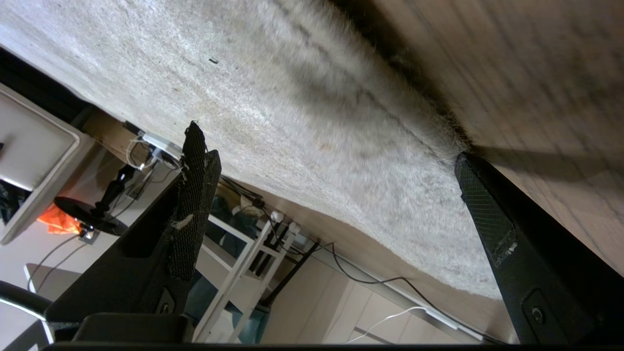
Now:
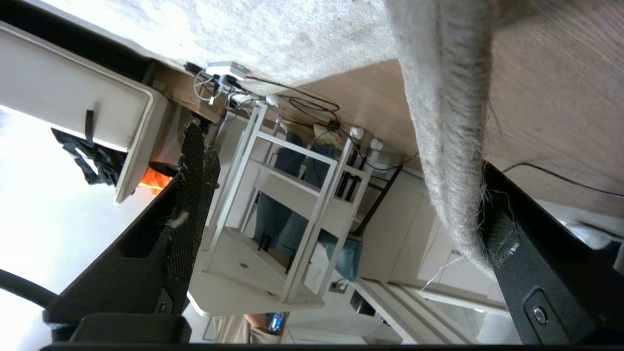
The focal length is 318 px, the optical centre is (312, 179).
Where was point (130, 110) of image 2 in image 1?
[49, 150]
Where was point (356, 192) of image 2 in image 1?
[267, 271]
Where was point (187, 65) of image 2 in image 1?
[125, 123]
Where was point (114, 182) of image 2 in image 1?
[4, 218]
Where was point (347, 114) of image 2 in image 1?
[270, 201]
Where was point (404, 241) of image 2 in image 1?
[311, 314]
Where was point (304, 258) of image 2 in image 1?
[202, 333]
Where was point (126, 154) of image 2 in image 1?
[29, 193]
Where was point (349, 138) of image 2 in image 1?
[269, 220]
